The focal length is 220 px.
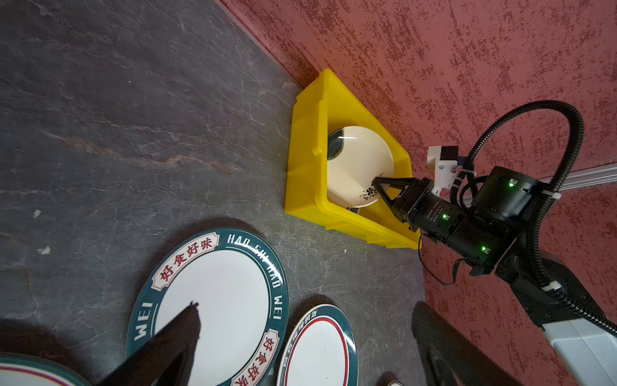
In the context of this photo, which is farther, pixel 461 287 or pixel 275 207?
pixel 461 287

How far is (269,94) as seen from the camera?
0.404m

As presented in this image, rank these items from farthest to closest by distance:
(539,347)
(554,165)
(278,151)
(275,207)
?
(554,165)
(539,347)
(278,151)
(275,207)

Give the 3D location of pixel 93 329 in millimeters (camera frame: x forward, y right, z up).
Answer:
(184, -181, -110)

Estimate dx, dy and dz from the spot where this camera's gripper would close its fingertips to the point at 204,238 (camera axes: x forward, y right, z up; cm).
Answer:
(15.4, -11.8, 0.0)

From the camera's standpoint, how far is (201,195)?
0.275m

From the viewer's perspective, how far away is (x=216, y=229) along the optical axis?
0.849 feet

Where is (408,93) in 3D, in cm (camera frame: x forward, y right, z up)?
(48.2, 22.8, 20.3)

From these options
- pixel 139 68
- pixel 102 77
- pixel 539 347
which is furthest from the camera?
pixel 539 347

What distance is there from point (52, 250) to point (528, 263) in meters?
0.472

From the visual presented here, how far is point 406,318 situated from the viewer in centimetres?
59.0

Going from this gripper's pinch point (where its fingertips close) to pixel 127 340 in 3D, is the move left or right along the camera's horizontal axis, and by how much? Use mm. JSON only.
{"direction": "left", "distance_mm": 153}

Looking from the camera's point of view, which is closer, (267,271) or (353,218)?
(267,271)

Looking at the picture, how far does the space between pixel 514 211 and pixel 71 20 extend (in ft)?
1.741

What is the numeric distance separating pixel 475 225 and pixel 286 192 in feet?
0.918

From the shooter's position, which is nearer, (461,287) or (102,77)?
(102,77)

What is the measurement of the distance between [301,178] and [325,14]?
27.9 cm

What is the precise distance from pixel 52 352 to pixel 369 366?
470mm

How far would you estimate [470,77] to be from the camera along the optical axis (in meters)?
0.431

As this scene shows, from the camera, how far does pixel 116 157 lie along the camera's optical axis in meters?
0.222

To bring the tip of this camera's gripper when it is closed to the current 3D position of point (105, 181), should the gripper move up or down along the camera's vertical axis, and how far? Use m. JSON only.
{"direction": "up", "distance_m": 0.060}

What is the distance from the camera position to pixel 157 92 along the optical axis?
265 millimetres

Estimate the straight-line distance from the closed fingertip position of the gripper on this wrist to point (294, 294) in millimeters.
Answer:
269

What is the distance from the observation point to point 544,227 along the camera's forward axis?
2.104ft

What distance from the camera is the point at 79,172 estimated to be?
0.656 feet

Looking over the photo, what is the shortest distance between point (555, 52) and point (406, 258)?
536 mm

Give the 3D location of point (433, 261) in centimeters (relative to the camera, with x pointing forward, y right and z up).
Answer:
(80.7, 47.5, -24.4)
